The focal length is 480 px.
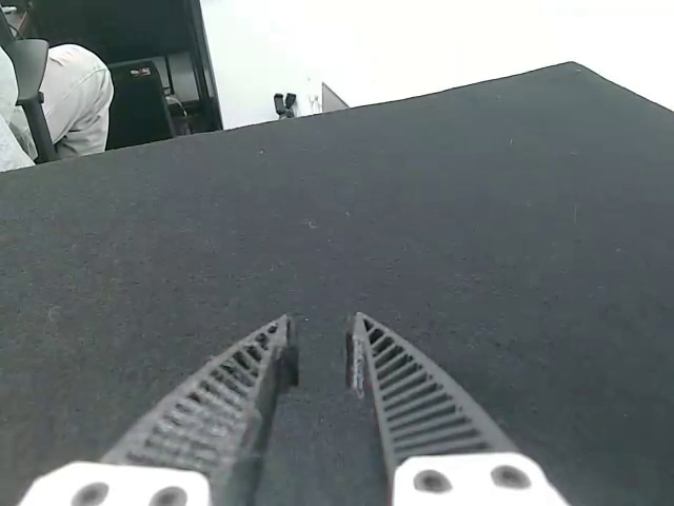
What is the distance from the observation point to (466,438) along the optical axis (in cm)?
8.6

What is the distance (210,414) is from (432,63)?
0.702 meters

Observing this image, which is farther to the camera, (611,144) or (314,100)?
(314,100)

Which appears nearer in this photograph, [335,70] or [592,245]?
[592,245]

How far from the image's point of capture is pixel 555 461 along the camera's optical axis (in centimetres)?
19.3

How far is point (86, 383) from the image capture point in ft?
0.755

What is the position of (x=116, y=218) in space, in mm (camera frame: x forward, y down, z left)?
(318, -18, 142)

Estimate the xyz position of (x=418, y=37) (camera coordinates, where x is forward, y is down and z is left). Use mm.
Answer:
(708, -307, -129)

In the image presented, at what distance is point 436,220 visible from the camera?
301 millimetres

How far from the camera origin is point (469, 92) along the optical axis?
41.5cm

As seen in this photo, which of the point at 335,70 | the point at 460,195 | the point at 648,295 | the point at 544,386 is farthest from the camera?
the point at 335,70

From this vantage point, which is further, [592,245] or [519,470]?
[592,245]

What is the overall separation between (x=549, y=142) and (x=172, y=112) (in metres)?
0.976

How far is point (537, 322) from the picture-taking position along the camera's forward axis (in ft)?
0.792

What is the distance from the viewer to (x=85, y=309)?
26.3cm

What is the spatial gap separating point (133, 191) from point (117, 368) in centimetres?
14.7

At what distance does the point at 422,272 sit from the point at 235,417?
0.194 m

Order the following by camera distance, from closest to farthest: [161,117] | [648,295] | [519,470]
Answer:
[519,470], [648,295], [161,117]

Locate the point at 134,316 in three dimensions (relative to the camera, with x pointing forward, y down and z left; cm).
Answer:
(25.8, 3.8, 10.6)

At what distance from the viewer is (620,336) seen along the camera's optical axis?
0.233 meters

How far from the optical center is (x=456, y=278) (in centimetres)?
26.6

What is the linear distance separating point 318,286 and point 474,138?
183 millimetres

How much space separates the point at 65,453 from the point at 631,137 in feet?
1.328
